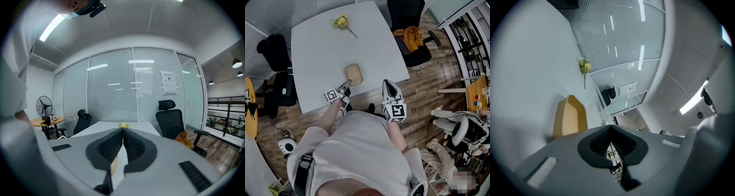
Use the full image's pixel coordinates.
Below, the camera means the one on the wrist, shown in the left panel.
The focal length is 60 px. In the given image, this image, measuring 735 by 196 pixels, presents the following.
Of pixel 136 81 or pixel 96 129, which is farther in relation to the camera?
pixel 136 81

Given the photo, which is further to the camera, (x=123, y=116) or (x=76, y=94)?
(x=76, y=94)

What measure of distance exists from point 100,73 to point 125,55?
2.277ft

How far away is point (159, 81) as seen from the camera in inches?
41.03

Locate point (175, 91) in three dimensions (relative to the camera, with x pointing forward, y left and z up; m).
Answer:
(0.977, -1.102, 0.137)

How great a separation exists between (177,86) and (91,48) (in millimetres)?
2433

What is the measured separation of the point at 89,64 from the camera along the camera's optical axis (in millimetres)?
1301

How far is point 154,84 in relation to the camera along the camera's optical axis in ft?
3.462

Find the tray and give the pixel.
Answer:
(114,165)

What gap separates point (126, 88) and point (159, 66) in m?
0.896

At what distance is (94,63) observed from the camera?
1.284m

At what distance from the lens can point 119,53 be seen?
47.11 inches

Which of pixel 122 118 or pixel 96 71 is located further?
pixel 96 71

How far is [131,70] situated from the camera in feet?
3.700

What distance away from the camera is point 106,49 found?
4.135 feet

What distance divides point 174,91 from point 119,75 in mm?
1203

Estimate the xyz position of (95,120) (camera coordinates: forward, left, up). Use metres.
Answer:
(1.192, 0.596, -0.495)

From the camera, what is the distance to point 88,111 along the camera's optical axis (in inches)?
48.50
